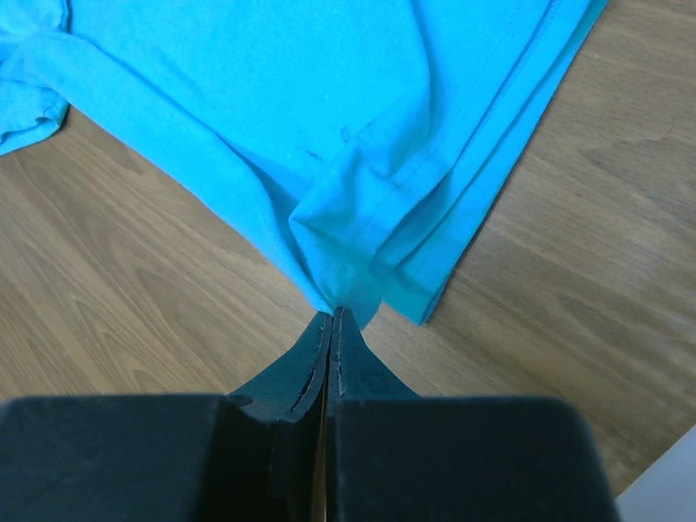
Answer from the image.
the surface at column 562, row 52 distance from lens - 185 millimetres
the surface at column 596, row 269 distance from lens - 181 millimetres
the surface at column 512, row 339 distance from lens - 196 millimetres
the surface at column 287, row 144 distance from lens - 251 millimetres
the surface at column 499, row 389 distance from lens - 199 millimetres
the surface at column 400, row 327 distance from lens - 223 millimetres
